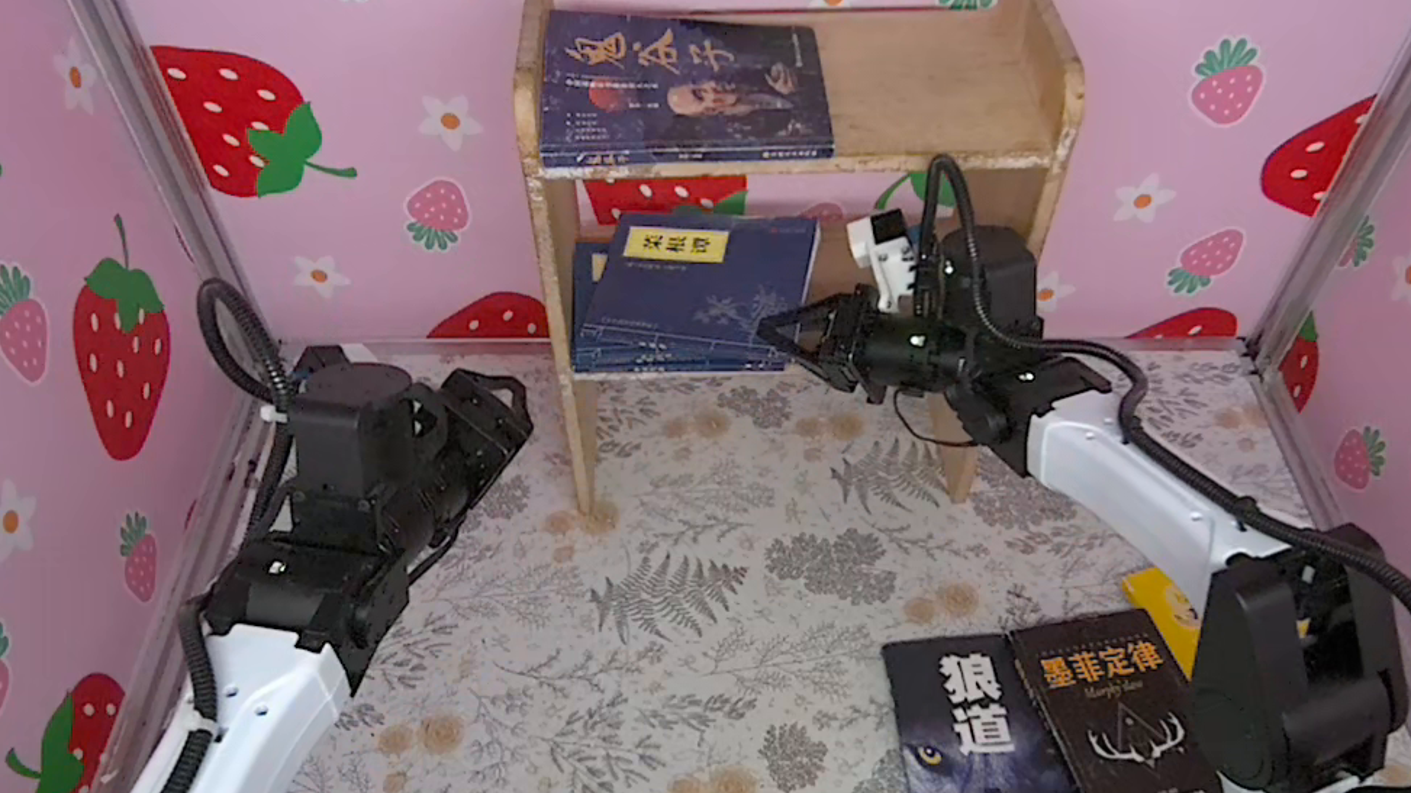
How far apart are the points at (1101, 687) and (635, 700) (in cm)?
41.8
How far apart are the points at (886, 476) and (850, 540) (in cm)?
9.2
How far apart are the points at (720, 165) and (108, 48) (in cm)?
59.6
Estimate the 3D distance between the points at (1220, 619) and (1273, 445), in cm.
71.2
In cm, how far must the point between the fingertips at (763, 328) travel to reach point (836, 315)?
7.2
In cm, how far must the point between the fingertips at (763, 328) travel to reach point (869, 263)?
10.2
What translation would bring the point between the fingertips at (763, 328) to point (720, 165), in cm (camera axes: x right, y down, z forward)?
-3.7, -10.5, -11.3
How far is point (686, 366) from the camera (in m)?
0.920
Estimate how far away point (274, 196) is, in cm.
112.4
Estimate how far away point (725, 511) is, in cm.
110.0
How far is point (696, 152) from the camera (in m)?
0.753
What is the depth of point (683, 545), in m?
1.067
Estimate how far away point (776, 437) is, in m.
1.166
